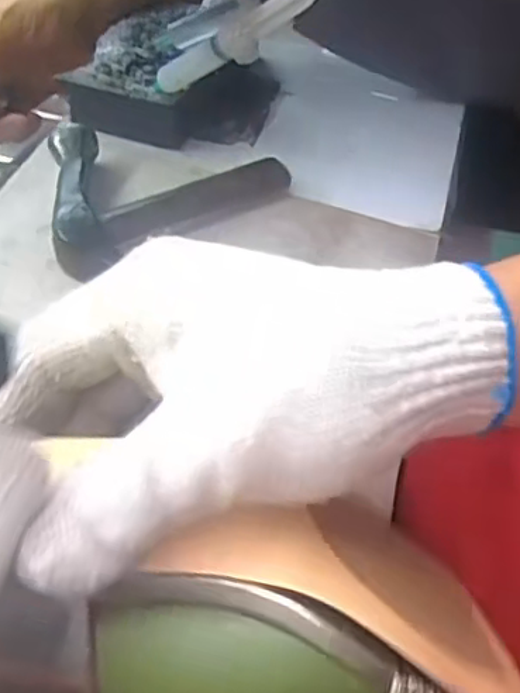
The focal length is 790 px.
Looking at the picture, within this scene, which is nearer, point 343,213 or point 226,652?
point 226,652

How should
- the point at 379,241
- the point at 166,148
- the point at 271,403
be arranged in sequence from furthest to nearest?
1. the point at 166,148
2. the point at 379,241
3. the point at 271,403

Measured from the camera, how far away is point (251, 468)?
8.50 inches

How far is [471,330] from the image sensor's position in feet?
0.758

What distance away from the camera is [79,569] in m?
0.204

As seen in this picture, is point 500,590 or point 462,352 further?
point 500,590

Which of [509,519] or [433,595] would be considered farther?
[509,519]

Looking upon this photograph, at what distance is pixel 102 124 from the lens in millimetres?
489

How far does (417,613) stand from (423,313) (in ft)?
0.309

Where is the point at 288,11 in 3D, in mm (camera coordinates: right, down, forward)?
(14, -165, 370)

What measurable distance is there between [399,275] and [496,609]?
25.9cm

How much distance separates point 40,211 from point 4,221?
0.77 inches

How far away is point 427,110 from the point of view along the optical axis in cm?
52.6

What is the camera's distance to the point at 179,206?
421 mm

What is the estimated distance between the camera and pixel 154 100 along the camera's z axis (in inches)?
18.11

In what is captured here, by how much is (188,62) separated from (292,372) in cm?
27.8

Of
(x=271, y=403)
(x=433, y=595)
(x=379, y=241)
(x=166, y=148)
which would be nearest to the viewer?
(x=271, y=403)

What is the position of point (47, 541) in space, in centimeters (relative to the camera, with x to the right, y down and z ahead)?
(-5.1, 4.6, 20.1)

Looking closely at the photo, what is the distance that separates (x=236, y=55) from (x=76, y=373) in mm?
229

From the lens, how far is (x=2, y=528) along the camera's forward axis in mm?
191

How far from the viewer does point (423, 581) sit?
28.5 cm

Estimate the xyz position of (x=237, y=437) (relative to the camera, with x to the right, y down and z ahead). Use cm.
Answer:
(-0.6, 2.3, 21.5)

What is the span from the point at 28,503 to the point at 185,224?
0.246m
